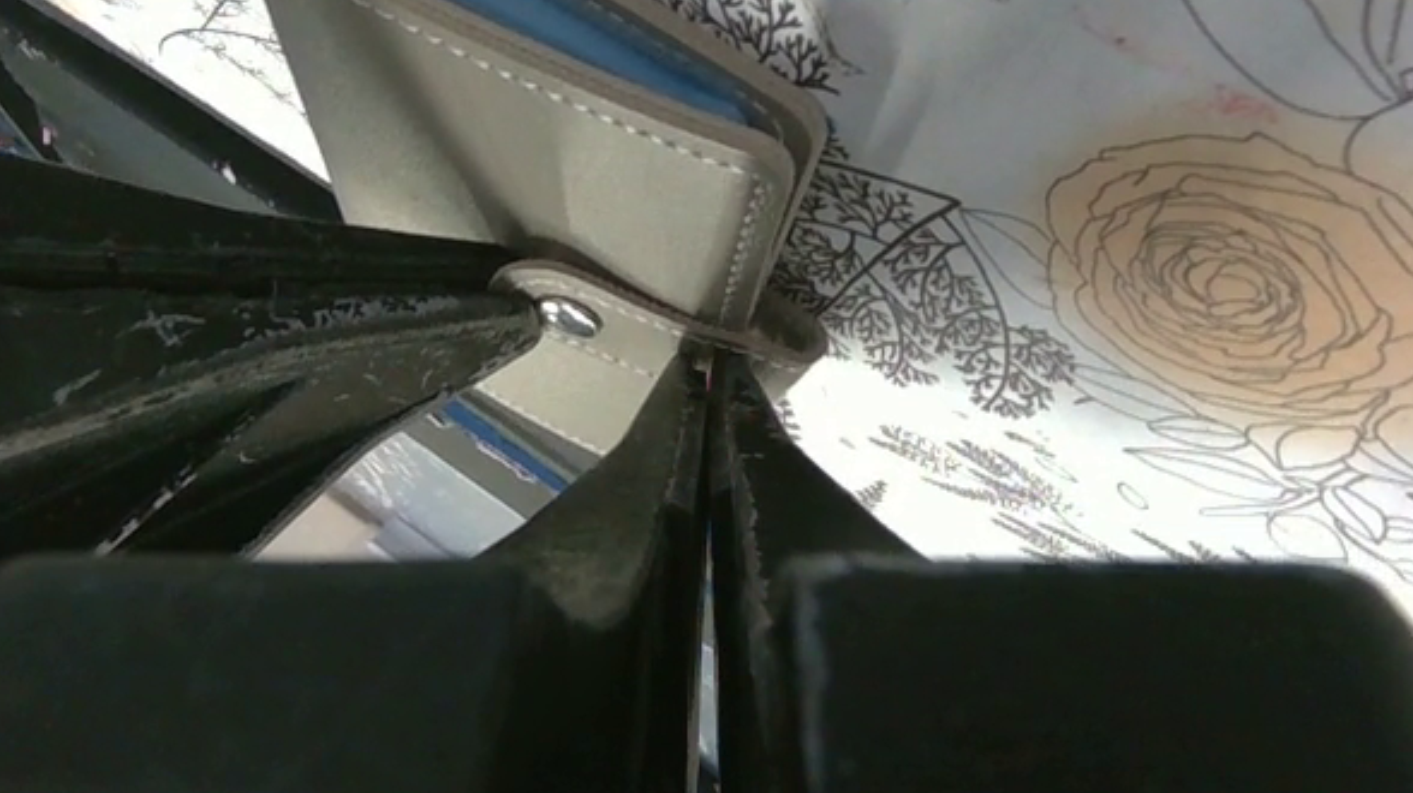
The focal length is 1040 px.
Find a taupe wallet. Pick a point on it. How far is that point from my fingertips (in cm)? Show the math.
Where the fingertips would meet: at (710, 373), depth ~ 14.9 cm
Taupe wallet: at (539, 123), depth ~ 11.7 cm
Ahead = object depth - fingertip depth = 11.7 - 14.9 = -3.2 cm
Right of the fingertips ~ -1.9 cm
Down from the fingertips ~ -3.2 cm
Distance = sqrt(ahead**2 + right**2 + down**2) = sqrt((-3.2)**2 + (-1.9)**2 + (-3.2)**2) = 4.9 cm
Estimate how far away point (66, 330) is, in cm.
9.9
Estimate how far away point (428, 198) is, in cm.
14.6
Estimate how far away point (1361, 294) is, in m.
0.091
